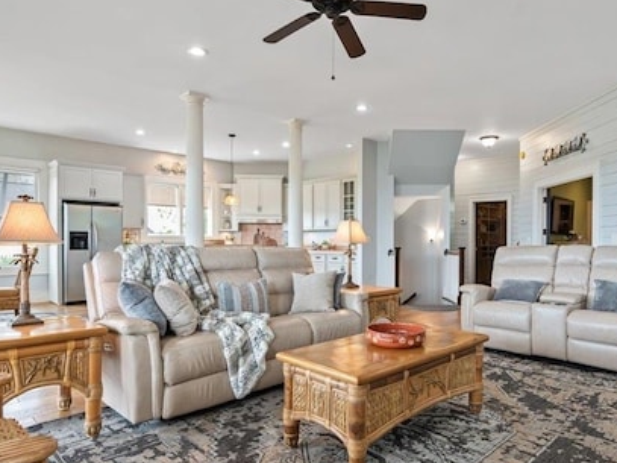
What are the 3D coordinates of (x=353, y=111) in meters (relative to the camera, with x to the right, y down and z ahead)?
(0.63, -1.59, 5.80)

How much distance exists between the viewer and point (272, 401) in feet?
9.55

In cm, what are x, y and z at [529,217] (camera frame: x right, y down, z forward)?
(371, -22, 692)

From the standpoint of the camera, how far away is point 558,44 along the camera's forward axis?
3715mm

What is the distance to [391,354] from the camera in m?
2.28

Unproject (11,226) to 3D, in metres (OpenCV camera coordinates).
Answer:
(-1.67, -0.02, 2.63)

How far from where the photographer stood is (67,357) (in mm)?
2465

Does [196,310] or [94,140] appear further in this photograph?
[94,140]

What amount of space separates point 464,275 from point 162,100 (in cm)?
660

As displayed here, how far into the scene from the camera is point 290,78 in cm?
468

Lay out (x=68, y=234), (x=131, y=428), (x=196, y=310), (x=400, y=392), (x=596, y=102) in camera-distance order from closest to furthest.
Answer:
(x=400, y=392), (x=131, y=428), (x=196, y=310), (x=596, y=102), (x=68, y=234)

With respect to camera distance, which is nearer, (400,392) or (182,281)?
(400,392)

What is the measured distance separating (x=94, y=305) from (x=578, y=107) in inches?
232

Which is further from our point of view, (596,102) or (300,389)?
(596,102)

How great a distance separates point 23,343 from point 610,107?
601 centimetres

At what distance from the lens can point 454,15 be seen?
3.30 meters

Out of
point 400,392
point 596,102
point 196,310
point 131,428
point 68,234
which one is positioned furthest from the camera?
point 68,234

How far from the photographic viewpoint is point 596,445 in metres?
2.14

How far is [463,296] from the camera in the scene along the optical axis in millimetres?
4317

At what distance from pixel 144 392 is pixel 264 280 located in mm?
1483

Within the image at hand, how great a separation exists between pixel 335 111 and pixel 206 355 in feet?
13.1

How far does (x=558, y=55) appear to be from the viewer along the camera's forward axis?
3.93 meters

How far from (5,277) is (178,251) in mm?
5041
